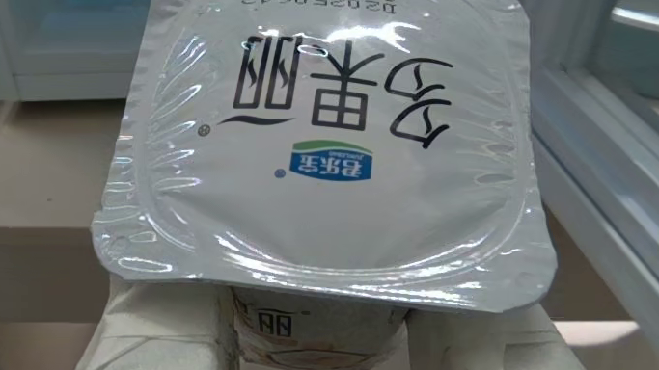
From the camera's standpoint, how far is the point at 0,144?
408mm

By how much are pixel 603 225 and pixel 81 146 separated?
0.316 meters

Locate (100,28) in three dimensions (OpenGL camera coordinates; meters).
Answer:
(-0.164, 0.112, -0.435)

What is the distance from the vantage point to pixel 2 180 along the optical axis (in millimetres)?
380

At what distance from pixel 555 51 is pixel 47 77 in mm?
325

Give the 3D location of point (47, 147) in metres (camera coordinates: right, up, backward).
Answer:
(-0.191, 0.025, -0.407)

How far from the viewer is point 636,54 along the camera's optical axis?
0.488 m

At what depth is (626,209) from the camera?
11.92 inches

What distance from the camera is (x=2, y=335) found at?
46.3 centimetres

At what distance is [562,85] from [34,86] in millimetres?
339

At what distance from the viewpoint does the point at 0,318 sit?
0.414m

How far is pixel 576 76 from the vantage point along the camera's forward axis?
37.6cm

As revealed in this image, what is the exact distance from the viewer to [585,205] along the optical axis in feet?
1.069

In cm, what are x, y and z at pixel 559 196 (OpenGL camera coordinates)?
(12.1, -0.6, -35.0)

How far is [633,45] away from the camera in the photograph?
48.5cm

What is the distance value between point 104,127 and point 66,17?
0.091m

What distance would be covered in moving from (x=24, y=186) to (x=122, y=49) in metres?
0.113

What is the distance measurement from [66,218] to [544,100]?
287 millimetres
